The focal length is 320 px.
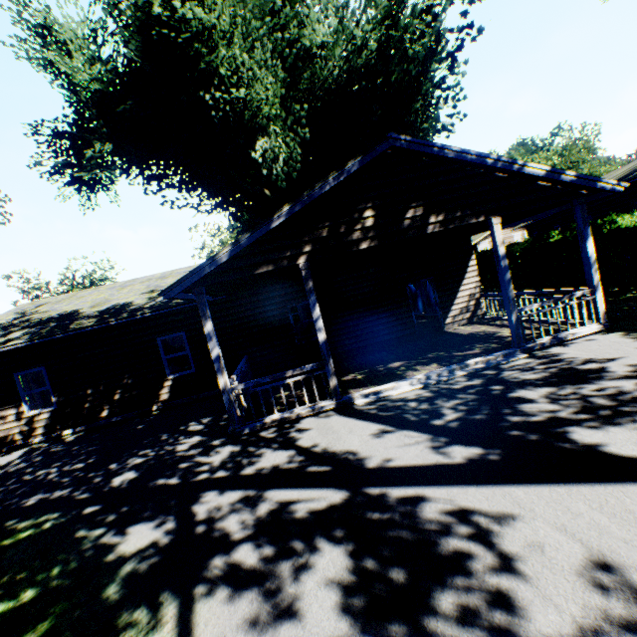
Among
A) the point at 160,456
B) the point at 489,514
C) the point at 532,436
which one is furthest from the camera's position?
the point at 160,456

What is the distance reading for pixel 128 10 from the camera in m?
16.0

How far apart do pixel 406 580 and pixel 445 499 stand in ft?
3.91

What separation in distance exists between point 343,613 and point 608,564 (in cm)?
230

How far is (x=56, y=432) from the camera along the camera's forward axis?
1163 centimetres

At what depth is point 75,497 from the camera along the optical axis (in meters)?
6.47

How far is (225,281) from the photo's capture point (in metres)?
7.31

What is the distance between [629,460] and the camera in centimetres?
379

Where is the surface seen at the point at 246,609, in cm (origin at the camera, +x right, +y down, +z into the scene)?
(-70, 283, 310)

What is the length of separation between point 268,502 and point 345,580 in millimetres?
1879

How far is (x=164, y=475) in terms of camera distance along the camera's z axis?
645cm

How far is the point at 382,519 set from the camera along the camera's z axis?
12.6ft

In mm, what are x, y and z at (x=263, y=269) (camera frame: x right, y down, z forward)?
(-1284, -1145, 7402)

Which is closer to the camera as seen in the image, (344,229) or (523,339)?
(344,229)

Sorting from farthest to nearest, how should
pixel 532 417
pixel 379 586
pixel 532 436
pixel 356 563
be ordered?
pixel 532 417, pixel 532 436, pixel 356 563, pixel 379 586

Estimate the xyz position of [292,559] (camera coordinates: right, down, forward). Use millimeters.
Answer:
(-295, 2697, 3559)

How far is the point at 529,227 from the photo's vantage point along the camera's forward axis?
31938 mm

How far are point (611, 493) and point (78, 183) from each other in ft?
86.2

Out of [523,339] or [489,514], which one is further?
[523,339]

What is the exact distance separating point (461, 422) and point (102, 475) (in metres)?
7.81

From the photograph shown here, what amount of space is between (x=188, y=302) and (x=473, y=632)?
10.4 m

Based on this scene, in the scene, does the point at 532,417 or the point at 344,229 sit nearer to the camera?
the point at 532,417

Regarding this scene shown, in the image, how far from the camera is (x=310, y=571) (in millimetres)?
3346
